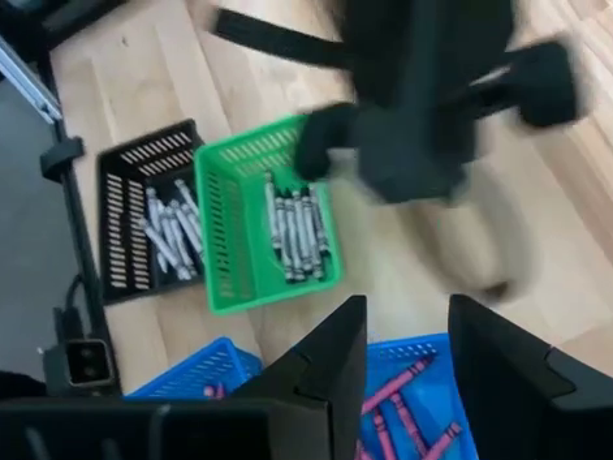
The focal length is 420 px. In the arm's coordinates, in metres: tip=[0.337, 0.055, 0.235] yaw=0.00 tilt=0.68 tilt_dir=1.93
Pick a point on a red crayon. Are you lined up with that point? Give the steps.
Red crayon: at (388, 447)
Going straight down, the gripper lands at: (467, 338)
Error right in the image ≈ -0.063 m
Error up in the image ≈ -0.081 m
Image right, in the arm's axes = (cos(yaw), sin(yaw)) = (cos(0.00), sin(0.00)) = (1.000, 0.000)
Image up, in the arm's axes = (-sin(yaw), cos(yaw)) = (0.000, 1.000)
Move = error right × image right + error up × image up = -0.063 × (1.000, 0.000) + (-0.081) × (0.000, 1.000) = (-0.063, -0.081) m
New position = tip + move = (0.337, 0.055) + (-0.063, -0.081) = (0.274, -0.026) m
Length of the move = √((-0.063)² + (-0.081)²) = 0.103 m
Lined up (within 0.02 m)? 0.103 ≥ 0.02, so no
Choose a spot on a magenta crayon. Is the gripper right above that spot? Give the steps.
Magenta crayon: at (396, 383)
Going straight down, the gripper lands at: (467, 338)
Error right in the image ≈ -0.054 m
Error up in the image ≈ -0.033 m
Image right, in the arm's axes = (cos(yaw), sin(yaw)) = (cos(0.00), sin(0.00)) = (1.000, 0.000)
Image up, in the arm's axes = (-sin(yaw), cos(yaw)) = (0.000, 1.000)
Move = error right × image right + error up × image up = -0.054 × (1.000, 0.000) + (-0.033) × (0.000, 1.000) = (-0.054, -0.033) m
New position = tip + move = (0.337, 0.055) + (-0.054, -0.033) = (0.283, 0.022) m
Length of the move = √((-0.054)² + (-0.033)²) = 0.063 m
Lined up (within 0.02 m)? 0.063 ≥ 0.02, so no
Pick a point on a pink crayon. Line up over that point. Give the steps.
Pink crayon: at (405, 416)
Going straight down, the gripper lands at: (467, 338)
Error right in the image ≈ -0.049 m
Error up in the image ≈ -0.058 m
Image right, in the arm's axes = (cos(yaw), sin(yaw)) = (cos(0.00), sin(0.00)) = (1.000, 0.000)
Image up, in the arm's axes = (-sin(yaw), cos(yaw)) = (0.000, 1.000)
Move = error right × image right + error up × image up = -0.049 × (1.000, 0.000) + (-0.058) × (0.000, 1.000) = (-0.049, -0.058) m
New position = tip + move = (0.337, 0.055) + (-0.049, -0.058) = (0.288, -0.003) m
Length of the move = √((-0.049)² + (-0.058)²) = 0.076 m
Lined up to begin with (within 0.02 m)? 0.076 ≥ 0.02, so no
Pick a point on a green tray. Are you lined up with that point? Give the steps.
Green tray: at (242, 267)
Going straight down, the gripper lands at: (467, 338)
Error right in the image ≈ -0.193 m
Error up in the image ≈ 0.064 m
Image right, in the arm's axes = (cos(yaw), sin(yaw)) = (cos(0.00), sin(0.00)) = (1.000, 0.000)
Image up, in the arm's axes = (-sin(yaw), cos(yaw)) = (0.000, 1.000)
Move = error right × image right + error up × image up = -0.193 × (1.000, 0.000) + 0.064 × (0.000, 1.000) = (-0.193, 0.064) m
New position = tip + move = (0.337, 0.055) + (-0.193, 0.064) = (0.144, 0.119) m
Length of the move = √((-0.193)² + 0.064²) = 0.203 m
Lined up (within 0.02 m)? 0.203 ≥ 0.02, so no
